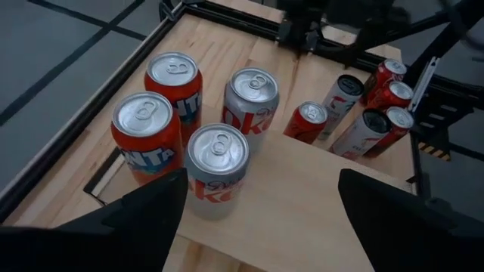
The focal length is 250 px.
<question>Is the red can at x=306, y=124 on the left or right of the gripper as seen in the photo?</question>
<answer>right</answer>
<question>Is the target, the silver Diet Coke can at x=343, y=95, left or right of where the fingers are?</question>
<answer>right</answer>
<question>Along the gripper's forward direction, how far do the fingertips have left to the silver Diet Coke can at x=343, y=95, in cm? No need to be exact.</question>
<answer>37cm</answer>
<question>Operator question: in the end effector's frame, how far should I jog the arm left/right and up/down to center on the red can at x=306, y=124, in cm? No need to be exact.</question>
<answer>right 11cm; down 8cm</answer>
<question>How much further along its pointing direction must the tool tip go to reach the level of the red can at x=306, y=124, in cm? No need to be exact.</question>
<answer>34cm</answer>
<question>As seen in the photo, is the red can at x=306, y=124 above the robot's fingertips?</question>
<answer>yes</answer>
